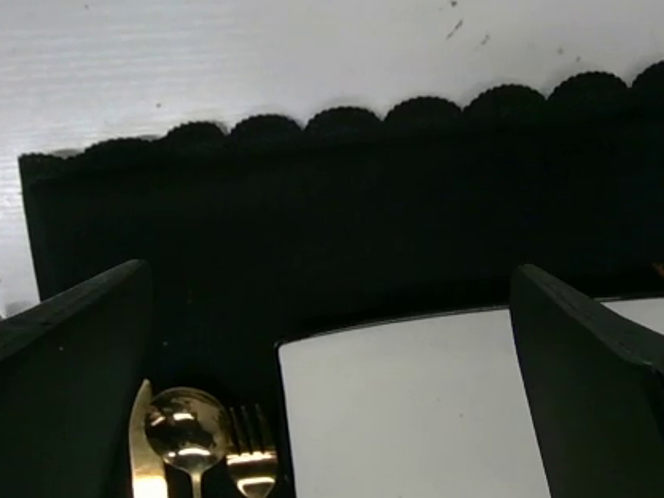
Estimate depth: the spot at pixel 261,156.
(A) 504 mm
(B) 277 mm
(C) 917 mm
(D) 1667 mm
B
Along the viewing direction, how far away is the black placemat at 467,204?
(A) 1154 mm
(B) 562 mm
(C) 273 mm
C
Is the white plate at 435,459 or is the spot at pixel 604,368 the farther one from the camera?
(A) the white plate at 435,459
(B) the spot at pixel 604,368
A
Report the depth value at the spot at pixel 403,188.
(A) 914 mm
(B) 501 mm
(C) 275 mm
C
